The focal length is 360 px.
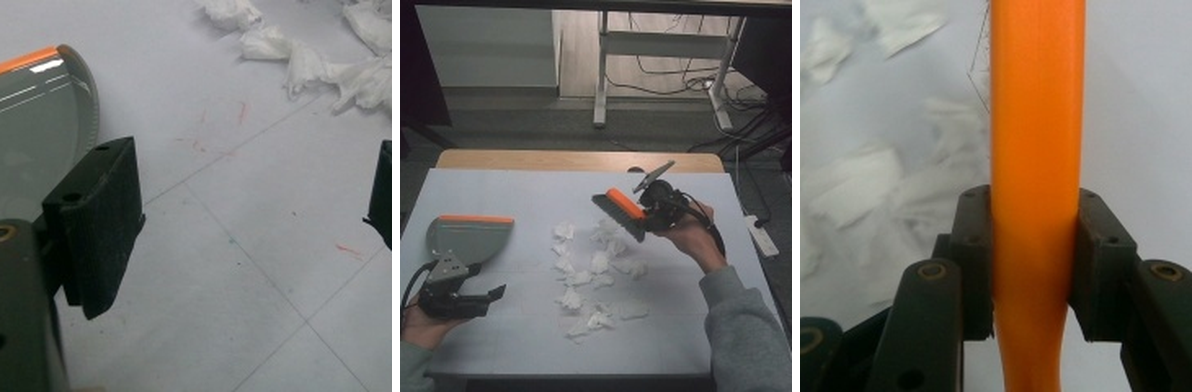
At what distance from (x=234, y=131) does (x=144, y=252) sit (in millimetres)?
88

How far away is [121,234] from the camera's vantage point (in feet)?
0.325

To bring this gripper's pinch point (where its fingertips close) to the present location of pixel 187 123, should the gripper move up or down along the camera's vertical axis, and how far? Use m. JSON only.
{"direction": "up", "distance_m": 0.039}

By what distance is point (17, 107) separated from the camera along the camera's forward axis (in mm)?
217

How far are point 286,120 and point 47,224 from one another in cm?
16.6

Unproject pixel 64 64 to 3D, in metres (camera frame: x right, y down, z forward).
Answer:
(-0.081, -0.082, 0.230)

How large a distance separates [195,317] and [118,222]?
7.7 centimetres

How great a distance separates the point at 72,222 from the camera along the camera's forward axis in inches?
3.09

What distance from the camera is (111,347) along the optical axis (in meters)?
0.150

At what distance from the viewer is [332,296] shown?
157 millimetres

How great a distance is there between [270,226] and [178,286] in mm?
54

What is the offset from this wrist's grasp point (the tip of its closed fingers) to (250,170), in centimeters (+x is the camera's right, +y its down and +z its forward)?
(1.4, -0.9, 8.7)

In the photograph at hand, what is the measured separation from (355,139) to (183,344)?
14.9 cm

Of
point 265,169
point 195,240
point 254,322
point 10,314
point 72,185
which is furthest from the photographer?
point 265,169

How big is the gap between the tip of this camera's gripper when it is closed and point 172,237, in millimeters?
78

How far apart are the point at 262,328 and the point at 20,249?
4.31 inches

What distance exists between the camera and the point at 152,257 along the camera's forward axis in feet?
0.557

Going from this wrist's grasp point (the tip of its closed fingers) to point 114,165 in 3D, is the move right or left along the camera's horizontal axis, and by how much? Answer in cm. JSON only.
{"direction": "left", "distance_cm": 3.8}

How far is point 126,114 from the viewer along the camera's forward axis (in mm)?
217

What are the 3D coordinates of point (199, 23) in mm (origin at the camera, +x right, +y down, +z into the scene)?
(4, -128, 263)

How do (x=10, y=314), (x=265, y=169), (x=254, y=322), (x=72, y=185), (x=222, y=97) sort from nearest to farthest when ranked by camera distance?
(x=10, y=314)
(x=72, y=185)
(x=254, y=322)
(x=265, y=169)
(x=222, y=97)

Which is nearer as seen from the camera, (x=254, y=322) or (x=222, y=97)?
(x=254, y=322)

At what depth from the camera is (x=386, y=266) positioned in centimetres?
16.2

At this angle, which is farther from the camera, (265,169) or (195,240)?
(265,169)

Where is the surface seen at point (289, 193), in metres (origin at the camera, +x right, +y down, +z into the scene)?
(0.050, -0.001, 0.186)

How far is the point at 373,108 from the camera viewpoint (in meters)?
0.216
